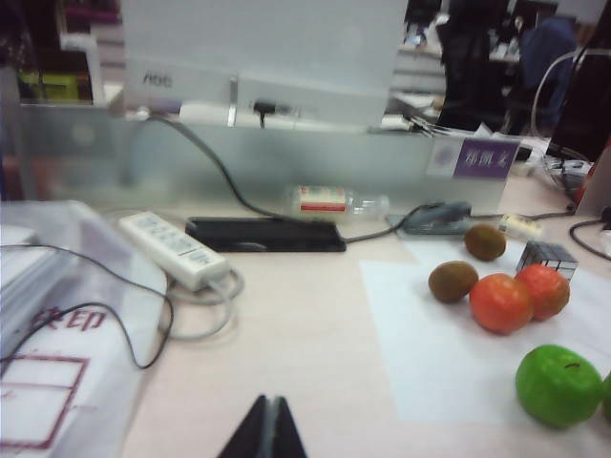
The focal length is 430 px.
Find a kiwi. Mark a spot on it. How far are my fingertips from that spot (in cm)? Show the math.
Where the fingertips would meet: at (271, 403), depth: about 9.5 cm
Kiwi: at (452, 279), depth: about 60.5 cm
Forward = object depth - fingertip depth = 60.5 - 9.5 = 51.0 cm
Right of the fingertips: about 20.3 cm
Down from the fingertips: about 3.0 cm
Distance = sqrt(forward^2 + right^2 + down^2) = sqrt(51.0^2 + 20.3^2 + 3.0^2) = 55.0 cm
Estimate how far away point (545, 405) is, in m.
0.44
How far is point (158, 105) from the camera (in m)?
0.97
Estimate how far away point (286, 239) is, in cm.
71.3
